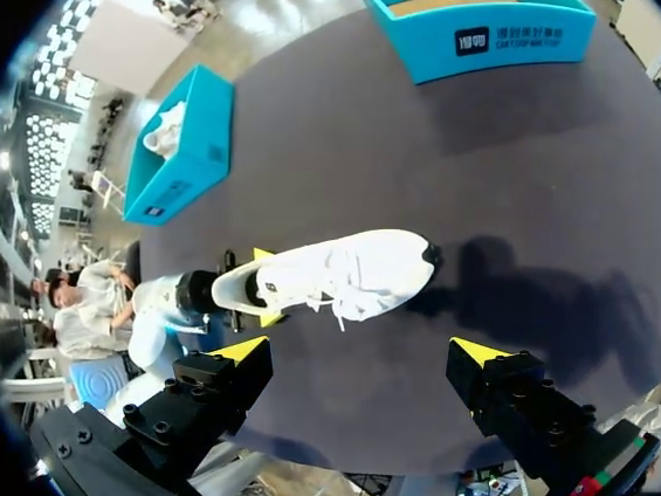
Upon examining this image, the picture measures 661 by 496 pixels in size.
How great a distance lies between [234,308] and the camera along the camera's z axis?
321 millimetres

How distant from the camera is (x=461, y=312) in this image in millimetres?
275

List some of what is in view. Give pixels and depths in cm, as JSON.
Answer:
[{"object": "sneaker", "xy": [334, 275], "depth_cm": 26.7}]

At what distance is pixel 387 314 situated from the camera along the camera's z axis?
1.048 ft

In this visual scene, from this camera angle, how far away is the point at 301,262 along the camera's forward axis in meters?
0.283

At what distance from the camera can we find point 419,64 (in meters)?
0.273

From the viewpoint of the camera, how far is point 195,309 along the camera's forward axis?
1.077ft

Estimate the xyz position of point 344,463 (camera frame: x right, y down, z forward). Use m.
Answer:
(0.010, 0.401, 0.327)

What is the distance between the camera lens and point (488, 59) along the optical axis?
239 mm

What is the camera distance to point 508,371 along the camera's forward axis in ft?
0.199

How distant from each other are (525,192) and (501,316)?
0.169 metres

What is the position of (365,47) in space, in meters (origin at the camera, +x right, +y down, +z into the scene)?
(0.055, -0.404, 0.369)

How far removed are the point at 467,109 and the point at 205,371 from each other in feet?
1.333

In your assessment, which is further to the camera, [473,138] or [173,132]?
[173,132]

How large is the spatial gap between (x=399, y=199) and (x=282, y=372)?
349 mm

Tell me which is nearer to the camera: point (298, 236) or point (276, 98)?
point (298, 236)

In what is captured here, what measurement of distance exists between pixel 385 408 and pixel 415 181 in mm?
337

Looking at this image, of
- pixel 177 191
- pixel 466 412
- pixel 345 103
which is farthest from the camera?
pixel 177 191
